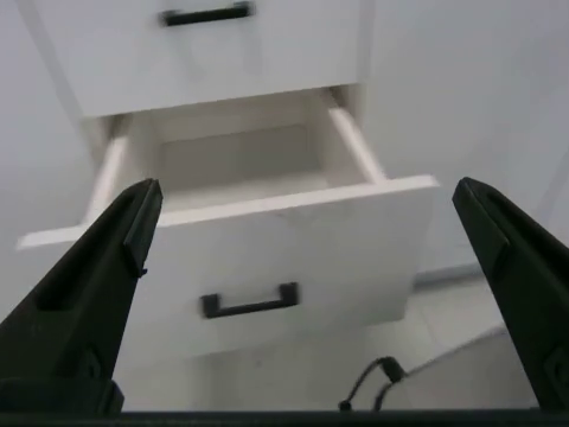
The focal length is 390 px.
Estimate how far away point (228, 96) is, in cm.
49.9
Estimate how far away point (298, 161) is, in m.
0.685
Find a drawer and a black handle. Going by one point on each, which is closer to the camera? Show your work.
Drawer: at (139, 64), depth ≈ 45.9 cm
Black handle: at (213, 312), depth ≈ 39.6 cm
Depths: 39.6 < 45.9
Answer: black handle
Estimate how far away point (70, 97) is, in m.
0.471
